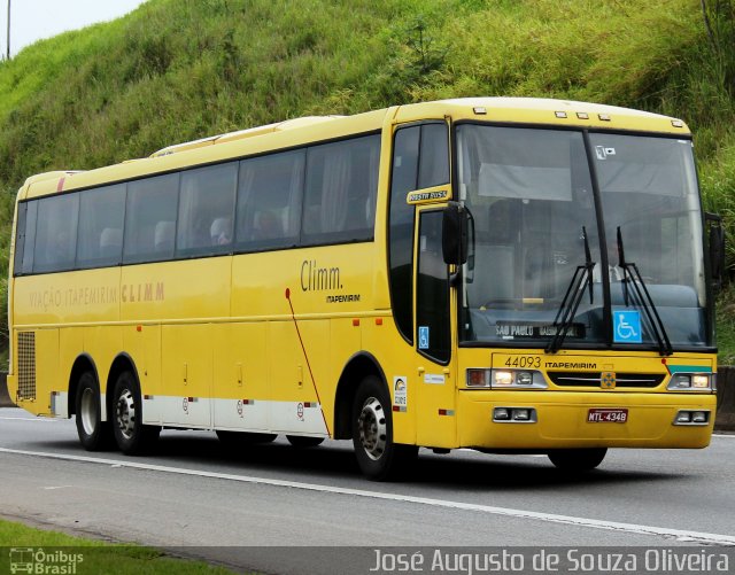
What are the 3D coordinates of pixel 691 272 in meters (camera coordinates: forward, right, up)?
(15.14, 3.03, 0.14)

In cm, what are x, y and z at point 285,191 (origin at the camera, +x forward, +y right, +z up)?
(1766, -89, 105)

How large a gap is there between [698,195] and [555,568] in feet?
22.1

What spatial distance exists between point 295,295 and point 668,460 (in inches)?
180

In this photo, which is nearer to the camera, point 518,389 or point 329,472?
point 518,389

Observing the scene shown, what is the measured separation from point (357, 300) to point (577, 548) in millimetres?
5971

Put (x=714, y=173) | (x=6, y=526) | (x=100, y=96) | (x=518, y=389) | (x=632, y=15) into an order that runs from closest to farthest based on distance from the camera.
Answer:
(x=6, y=526) → (x=518, y=389) → (x=714, y=173) → (x=632, y=15) → (x=100, y=96)

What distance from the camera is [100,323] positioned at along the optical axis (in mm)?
22078

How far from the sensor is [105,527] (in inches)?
485

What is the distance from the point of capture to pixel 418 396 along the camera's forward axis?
1477 cm

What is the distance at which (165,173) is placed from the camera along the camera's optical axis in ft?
68.3

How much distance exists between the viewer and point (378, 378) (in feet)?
51.3

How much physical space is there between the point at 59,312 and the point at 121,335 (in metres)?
2.12

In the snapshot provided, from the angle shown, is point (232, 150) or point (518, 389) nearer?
point (518, 389)

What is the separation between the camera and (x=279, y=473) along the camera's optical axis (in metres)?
17.4

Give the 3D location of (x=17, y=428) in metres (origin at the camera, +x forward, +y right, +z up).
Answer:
(27.62, -5.96, -2.41)

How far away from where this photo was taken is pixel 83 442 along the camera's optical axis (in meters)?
22.2

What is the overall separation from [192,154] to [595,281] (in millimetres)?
7178

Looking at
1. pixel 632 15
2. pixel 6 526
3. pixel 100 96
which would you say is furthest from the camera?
pixel 100 96

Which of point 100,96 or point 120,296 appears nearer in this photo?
point 120,296

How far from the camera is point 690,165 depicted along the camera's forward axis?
51.1 ft

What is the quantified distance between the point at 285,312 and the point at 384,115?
9.09ft

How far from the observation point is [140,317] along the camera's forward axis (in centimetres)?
2092
